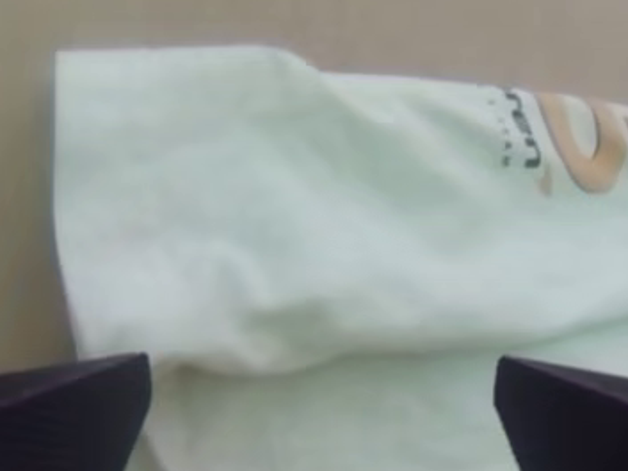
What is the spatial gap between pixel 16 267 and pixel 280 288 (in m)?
0.08

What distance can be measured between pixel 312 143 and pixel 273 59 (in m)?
0.03

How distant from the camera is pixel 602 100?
284 millimetres

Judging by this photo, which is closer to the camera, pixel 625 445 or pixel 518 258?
pixel 625 445

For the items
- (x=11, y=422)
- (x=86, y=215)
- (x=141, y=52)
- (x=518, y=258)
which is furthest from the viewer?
(x=518, y=258)

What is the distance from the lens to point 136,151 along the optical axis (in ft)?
0.55

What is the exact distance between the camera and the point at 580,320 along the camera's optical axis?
0.24m

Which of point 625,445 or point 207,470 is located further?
point 207,470

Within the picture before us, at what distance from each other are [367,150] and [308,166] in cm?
2.3

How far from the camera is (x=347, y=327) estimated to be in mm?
181

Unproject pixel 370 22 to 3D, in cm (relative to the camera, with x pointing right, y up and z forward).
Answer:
(2.3, 8.5, 23.4)

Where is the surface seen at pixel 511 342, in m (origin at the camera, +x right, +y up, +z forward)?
(0.075, -0.041, 0.222)

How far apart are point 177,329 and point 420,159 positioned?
104mm

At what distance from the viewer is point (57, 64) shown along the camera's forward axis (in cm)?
17.0

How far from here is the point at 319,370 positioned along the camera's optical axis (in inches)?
7.73

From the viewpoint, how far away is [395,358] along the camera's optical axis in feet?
0.68

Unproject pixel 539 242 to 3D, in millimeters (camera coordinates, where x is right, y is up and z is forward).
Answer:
(89, -3, 232)

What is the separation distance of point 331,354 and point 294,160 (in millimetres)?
61

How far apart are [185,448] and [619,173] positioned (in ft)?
0.71

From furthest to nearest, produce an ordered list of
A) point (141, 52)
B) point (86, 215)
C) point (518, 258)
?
point (518, 258) > point (141, 52) > point (86, 215)

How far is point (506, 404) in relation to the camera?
0.336ft

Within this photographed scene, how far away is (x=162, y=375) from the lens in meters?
0.18

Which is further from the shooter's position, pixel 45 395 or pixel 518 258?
pixel 518 258
